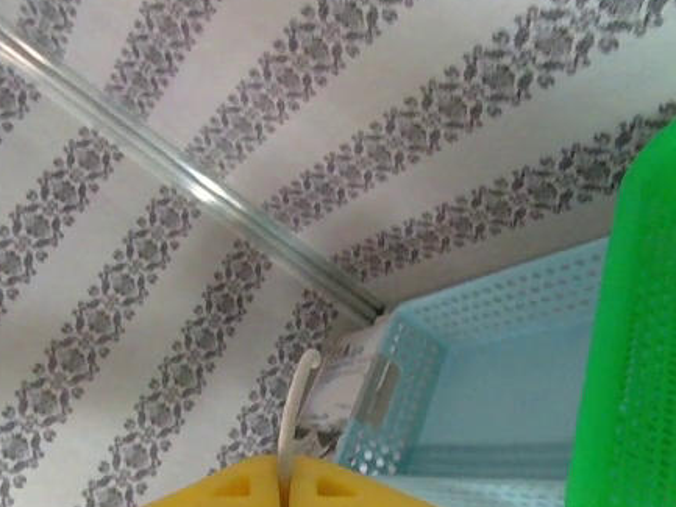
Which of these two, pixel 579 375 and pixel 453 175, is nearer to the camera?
pixel 579 375

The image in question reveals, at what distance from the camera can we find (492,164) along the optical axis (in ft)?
2.14

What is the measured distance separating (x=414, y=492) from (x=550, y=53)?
0.39 m

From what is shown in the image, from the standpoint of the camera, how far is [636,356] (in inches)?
16.58

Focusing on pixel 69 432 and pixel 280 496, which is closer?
pixel 280 496

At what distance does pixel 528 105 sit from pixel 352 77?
172 millimetres

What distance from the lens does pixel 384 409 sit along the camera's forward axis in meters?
0.66

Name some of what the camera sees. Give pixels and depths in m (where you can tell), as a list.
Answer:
- blue basket (480,423): 0.612 m
- white cable (300,398)

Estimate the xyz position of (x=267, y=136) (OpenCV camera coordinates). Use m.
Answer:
(-0.088, -0.145, 0.757)

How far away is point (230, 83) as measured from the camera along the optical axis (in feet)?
2.31

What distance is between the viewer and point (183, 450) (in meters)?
0.80

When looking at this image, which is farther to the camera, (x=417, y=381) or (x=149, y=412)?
(x=149, y=412)

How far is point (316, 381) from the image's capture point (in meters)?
0.87

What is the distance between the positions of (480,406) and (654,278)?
0.764 ft

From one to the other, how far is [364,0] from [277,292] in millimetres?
484

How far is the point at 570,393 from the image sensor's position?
549 millimetres

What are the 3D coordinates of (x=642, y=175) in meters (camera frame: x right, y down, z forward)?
(0.235, -0.060, 0.499)

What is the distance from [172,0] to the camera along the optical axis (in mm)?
634
